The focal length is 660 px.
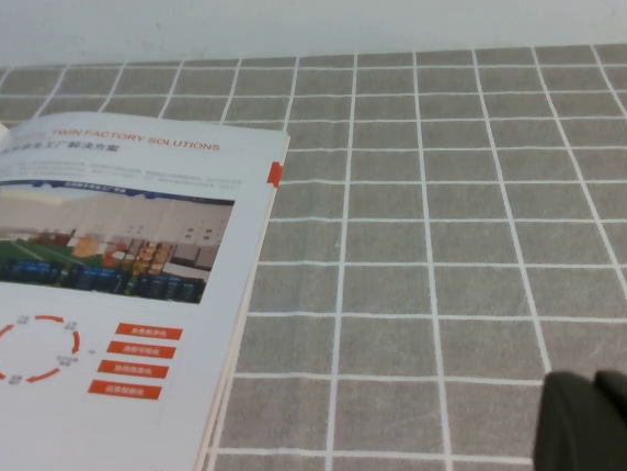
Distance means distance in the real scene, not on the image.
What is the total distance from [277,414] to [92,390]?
8.4 centimetres

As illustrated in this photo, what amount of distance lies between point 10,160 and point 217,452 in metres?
0.274

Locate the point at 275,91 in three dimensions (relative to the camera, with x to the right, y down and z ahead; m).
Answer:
(-0.030, -0.112, 0.522)

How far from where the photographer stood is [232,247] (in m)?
0.374

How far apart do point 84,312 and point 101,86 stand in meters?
0.261

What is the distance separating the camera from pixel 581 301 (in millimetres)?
334

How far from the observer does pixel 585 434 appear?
0.092m

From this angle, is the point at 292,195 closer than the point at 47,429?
No

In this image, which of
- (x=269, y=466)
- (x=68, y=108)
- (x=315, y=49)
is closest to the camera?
(x=269, y=466)

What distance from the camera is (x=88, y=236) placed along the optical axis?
0.383 m

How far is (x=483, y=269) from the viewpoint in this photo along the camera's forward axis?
0.354 meters

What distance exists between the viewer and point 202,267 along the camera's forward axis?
0.361 m

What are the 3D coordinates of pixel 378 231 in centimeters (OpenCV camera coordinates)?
(3.8, -0.3, 38.3)

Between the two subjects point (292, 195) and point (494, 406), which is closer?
point (494, 406)

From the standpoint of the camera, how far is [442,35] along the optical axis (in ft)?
1.812

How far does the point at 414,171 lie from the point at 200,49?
0.242 m

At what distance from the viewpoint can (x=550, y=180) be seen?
0.416 metres

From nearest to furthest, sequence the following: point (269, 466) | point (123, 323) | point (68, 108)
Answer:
point (269, 466), point (123, 323), point (68, 108)

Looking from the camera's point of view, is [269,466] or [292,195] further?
[292,195]

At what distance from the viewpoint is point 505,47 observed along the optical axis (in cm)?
55.7

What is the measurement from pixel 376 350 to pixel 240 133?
0.219 m

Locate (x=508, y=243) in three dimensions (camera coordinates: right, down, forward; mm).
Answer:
(109, 4, 370)

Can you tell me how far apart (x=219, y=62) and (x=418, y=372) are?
0.359m
